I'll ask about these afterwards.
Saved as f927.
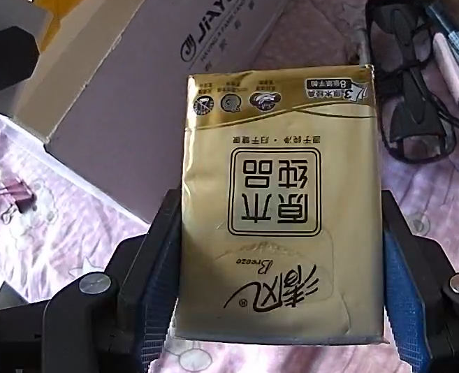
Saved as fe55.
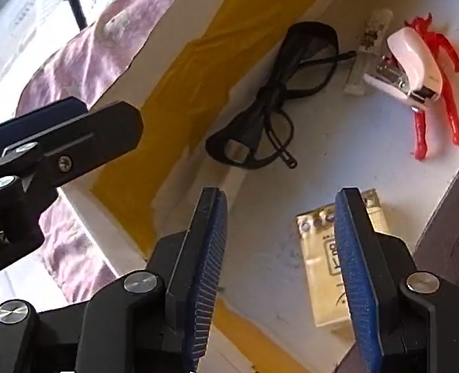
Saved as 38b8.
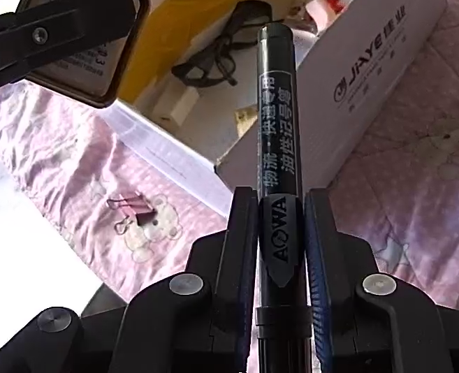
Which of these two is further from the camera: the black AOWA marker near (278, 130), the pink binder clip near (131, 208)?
I think the pink binder clip.
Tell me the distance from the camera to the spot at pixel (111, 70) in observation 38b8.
The camera is 143 mm from the spot at pixel (111, 70) in observation 38b8.
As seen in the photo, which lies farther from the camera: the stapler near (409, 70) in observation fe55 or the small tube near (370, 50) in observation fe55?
My answer is the small tube.
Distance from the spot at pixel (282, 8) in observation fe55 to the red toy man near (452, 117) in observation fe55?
~172 mm
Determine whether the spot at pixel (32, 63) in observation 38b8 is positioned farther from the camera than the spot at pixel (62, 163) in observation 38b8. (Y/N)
N
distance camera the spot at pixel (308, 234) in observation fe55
Around 263 mm.
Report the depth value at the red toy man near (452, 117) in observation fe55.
Somewhere near 248 mm.
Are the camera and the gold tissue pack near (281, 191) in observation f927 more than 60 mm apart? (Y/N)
Y
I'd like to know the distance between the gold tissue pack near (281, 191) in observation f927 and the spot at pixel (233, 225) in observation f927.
My estimate is 15 mm.
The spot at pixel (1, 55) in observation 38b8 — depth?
Approximately 101 mm.
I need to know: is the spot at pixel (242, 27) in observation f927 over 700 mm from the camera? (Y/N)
N
